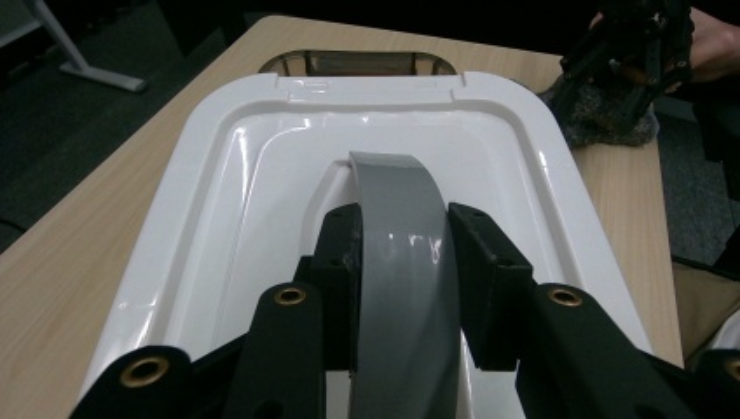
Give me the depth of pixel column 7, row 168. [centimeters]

Looks like 145.1 centimeters.

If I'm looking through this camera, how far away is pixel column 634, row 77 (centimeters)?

The depth is 39.1 centimeters.

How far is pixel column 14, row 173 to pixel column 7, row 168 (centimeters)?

Straight line: 5.4 centimeters.

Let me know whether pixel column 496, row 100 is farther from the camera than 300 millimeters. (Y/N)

N

